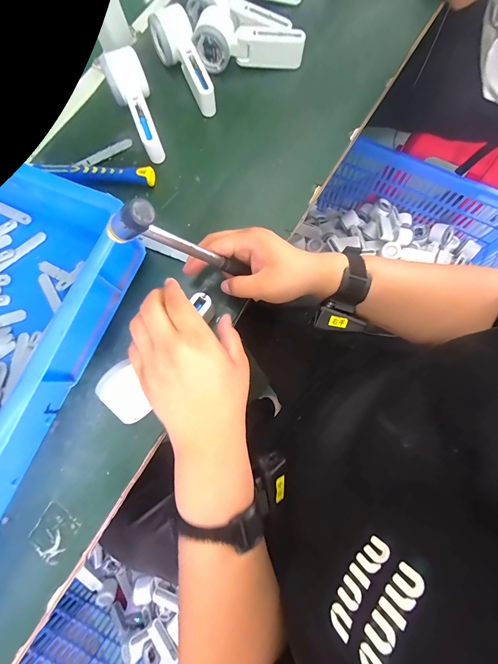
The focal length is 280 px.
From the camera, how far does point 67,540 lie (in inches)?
12.67

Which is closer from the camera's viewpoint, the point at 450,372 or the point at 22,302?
the point at 450,372

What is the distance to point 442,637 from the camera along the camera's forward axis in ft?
0.497

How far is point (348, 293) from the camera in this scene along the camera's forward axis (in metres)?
0.335

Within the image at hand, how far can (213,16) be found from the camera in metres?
0.427

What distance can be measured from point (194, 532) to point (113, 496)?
0.496 ft

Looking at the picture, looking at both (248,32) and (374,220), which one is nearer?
(248,32)

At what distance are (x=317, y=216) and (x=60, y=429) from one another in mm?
969

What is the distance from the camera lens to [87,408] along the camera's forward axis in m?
0.350

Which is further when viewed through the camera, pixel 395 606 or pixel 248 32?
pixel 248 32

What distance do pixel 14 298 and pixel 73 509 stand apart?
281mm

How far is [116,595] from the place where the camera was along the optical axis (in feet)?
2.914

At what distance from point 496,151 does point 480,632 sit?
3.339 feet

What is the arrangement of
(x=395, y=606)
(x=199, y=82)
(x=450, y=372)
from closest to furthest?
(x=395, y=606), (x=450, y=372), (x=199, y=82)

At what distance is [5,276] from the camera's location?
38.4 cm

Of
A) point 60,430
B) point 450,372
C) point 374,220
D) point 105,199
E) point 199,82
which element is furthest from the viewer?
point 374,220

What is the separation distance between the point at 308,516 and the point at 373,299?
24.7 cm

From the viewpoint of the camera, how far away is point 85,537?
0.323 m

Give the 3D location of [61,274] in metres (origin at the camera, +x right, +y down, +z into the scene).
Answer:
(-0.253, -0.077, 0.380)

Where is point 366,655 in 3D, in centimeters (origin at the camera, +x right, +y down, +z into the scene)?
(7.0, 19.2, 16.7)

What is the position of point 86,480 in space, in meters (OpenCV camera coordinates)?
(-0.193, 0.177, 0.334)

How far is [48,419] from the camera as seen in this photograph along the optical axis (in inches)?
13.29

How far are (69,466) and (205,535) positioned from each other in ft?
0.695
